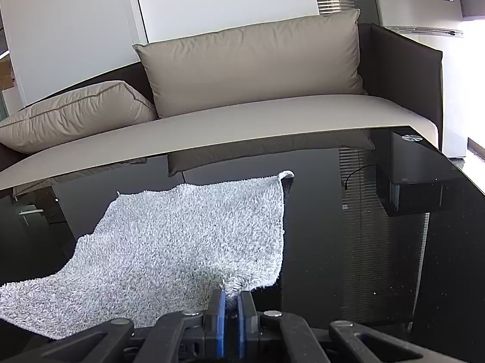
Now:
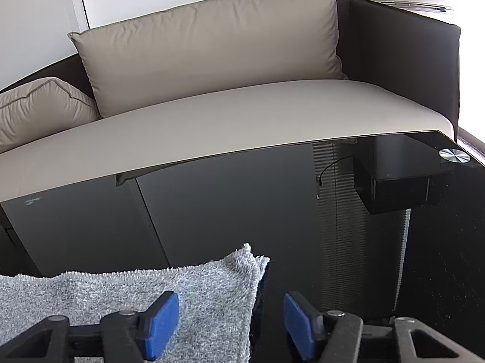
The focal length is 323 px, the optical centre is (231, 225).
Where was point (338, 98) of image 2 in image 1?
[353, 109]
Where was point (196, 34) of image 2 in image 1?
[242, 53]
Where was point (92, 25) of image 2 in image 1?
[151, 39]
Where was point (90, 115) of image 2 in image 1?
[149, 115]
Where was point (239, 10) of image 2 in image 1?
[277, 34]
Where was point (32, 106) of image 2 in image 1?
[101, 103]
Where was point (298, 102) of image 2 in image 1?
[322, 111]
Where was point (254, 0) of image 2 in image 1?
[290, 27]
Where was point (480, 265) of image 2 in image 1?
[399, 181]
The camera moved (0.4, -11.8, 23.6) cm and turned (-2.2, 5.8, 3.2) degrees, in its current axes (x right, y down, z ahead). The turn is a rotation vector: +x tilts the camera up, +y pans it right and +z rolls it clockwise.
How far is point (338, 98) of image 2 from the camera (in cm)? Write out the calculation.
Match in image 1: (353, 109)
Lens distortion: too large to triangulate
Estimated depth ~ 79.4 cm
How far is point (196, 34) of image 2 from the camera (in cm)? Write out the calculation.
Match in image 1: (242, 53)
Lens distortion: too large to triangulate
Estimated depth ~ 100.5 cm
